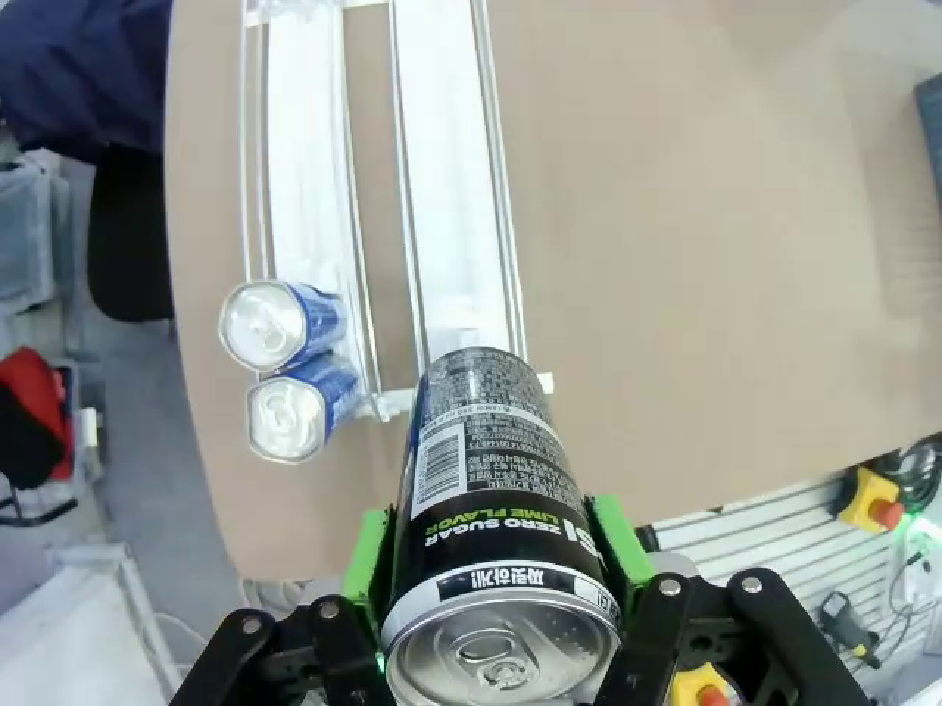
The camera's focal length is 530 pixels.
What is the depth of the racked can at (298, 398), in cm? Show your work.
True span ≈ 4.8 cm
Opposite edges: (286, 370), (320, 449)
Span in pixels = √((320 − 286)² + (449 − 370)²) = 86 px
Distance = focal length × true span ÷ span in pixels = 530 × 4.8 ÷ 86 = 29.6 cm
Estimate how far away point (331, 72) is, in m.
0.39
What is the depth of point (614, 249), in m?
0.43
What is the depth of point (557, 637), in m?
0.10
